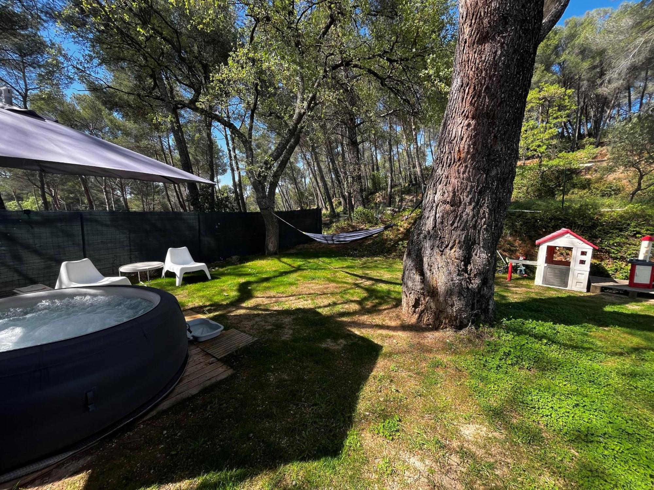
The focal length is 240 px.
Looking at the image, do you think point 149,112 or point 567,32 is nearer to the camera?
point 149,112

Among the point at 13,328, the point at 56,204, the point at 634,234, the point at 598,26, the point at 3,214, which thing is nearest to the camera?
the point at 13,328

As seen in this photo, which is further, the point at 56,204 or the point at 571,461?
the point at 56,204

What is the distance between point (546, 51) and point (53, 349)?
21.0 metres

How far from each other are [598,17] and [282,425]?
24.1 metres

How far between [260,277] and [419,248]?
11.2ft

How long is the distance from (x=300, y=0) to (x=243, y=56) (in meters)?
1.58

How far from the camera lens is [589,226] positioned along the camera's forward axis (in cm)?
505

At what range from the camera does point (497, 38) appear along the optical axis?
2.12m

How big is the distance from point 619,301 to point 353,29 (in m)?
7.18

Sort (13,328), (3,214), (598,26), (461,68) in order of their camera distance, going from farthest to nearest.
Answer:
(598,26) > (3,214) > (461,68) > (13,328)

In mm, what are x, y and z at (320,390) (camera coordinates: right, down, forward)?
(-49, 1120, 1855)

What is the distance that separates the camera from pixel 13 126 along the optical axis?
1.68m

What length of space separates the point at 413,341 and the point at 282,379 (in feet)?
4.52

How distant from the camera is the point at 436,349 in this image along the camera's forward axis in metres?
2.36

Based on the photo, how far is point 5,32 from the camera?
18.2ft

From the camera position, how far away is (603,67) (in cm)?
1290

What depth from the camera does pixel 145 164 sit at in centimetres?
229

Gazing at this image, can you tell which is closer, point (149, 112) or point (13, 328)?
point (13, 328)

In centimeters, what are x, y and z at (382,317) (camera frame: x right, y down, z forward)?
(70, 92, 307)

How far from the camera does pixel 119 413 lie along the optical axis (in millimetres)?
1439

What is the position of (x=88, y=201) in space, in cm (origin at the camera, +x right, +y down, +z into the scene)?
(-1575, -289, 1600)

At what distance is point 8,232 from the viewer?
3.74 meters
